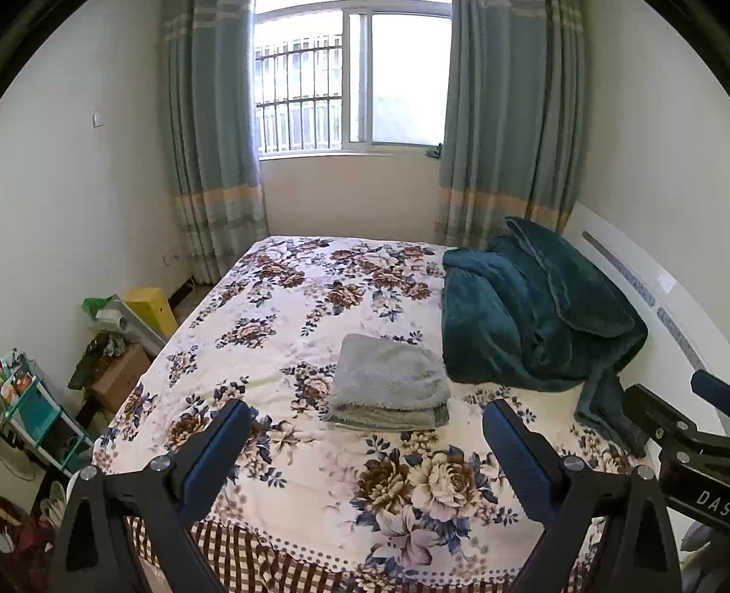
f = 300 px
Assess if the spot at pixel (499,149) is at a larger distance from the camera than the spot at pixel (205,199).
no
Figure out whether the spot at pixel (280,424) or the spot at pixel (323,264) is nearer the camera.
the spot at pixel (280,424)
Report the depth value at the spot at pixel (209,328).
1.05 m
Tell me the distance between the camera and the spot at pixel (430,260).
1.45 m
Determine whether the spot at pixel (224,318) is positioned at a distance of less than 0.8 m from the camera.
no
